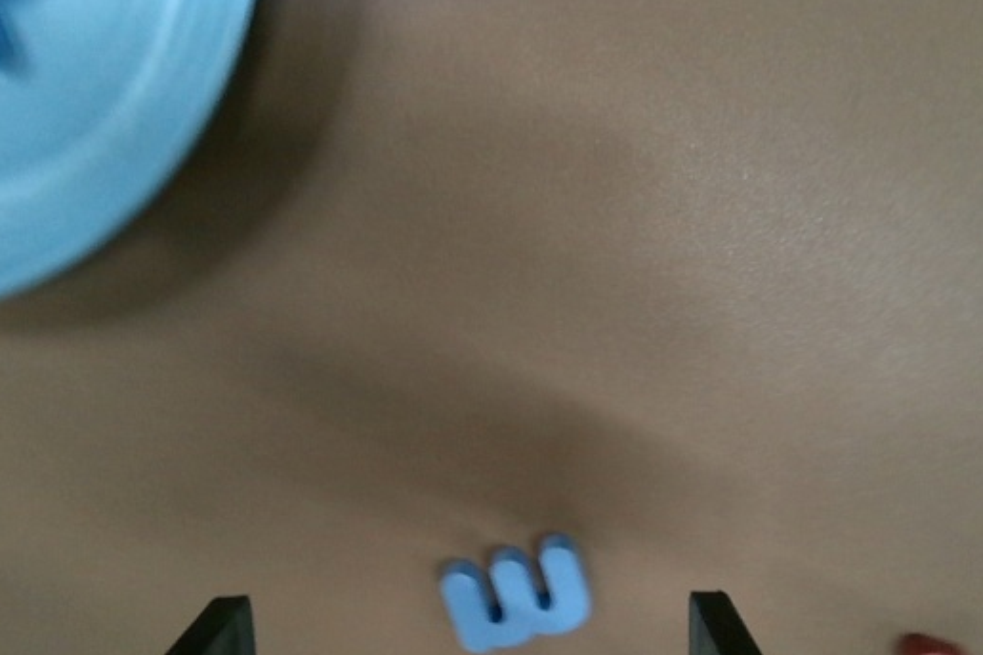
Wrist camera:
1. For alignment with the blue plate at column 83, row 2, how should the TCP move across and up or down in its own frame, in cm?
You'd move 9.3 cm to the left and 13.7 cm up.
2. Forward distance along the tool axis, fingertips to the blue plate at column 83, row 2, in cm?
2.7 cm.
